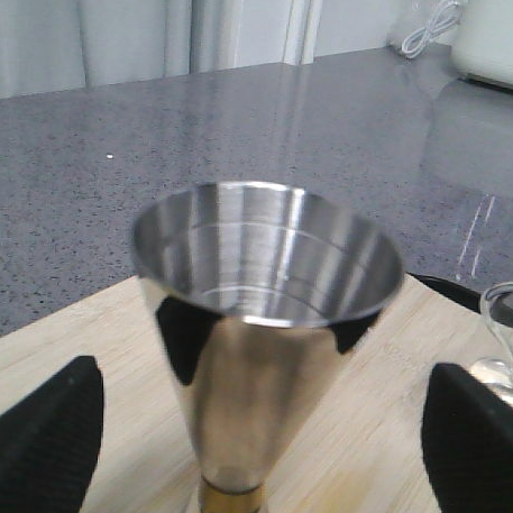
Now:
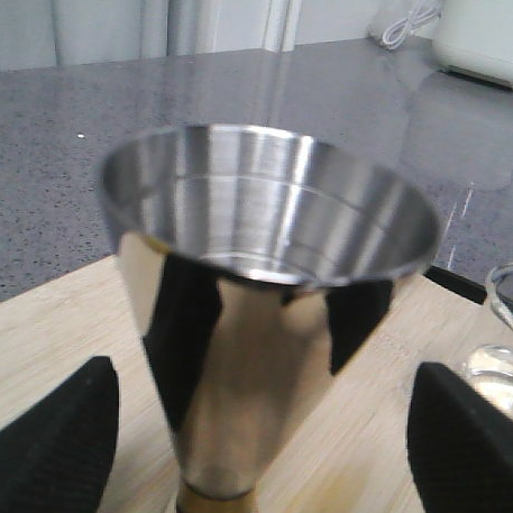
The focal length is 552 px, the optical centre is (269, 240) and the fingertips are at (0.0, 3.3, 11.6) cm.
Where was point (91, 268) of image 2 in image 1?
[121, 285]
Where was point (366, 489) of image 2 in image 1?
[372, 490]
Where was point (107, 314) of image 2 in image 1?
[135, 329]
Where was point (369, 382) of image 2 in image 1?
[378, 391]
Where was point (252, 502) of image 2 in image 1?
[261, 496]
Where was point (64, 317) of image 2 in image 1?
[98, 331]
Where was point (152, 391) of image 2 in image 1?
[174, 401]
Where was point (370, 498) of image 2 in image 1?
[376, 499]
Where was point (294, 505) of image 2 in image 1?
[305, 504]
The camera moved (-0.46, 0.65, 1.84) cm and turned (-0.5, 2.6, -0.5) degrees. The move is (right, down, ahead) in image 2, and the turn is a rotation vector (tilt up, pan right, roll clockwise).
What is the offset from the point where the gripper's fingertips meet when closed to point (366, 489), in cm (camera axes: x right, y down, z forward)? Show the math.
Same point in image 1: (372, 490)
Lens distortion: small
With the camera's turn undone = (372, 490) rotated by (0.5, -2.6, 0.5) degrees = (344, 483)
Shift in x = 344 - 366 = -22 px
Pixels from centre = 344 - 269 = 75 px
Depth = (focal length * move right - pixels from centre * move ahead) / shift = (552 * (-0.46) - 75 * 1.84) / (-22) = (-253.92 - 138) / (-22) = -391.92 / (-22) = 17.8 cm
Right of the camera = (x - centre x) * depth / focal length = (366 - 269) * 17.8 / 552 = 3.1 cm
Down from the camera = (y - centre y) * depth / focal length = (489 - 240) * 17.8 / 552 = 8.0 cm
From the fingertips = (right, down, depth) - fingertips = (3.1, 8.0, 17.8) - (0.0, 3.3, 11.6) = (3.1, 4.7, 6.2) cm
Between the fingers? no
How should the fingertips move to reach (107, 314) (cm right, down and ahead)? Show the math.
Same point in image 1: (135, 329)
Lens distortion: small, but the parallax is too slight for a reliable depth
Depth ≈ 22.4 cm
Right of the camera = (x - centre x) * depth / focal length = (107 - 269) * 22.4 / 552 = -6.6 cm
Down from the camera = (y - centre y) * depth / focal length = (314 - 240) * 22.4 / 552 = 3.0 cm
From the fingertips = (right, down, depth) - fingertips = (-6.6, 3.0, 22.4) - (0.0, 3.3, 11.6) = (-6.6, -0.3, 10.8) cm
Between the fingers? no
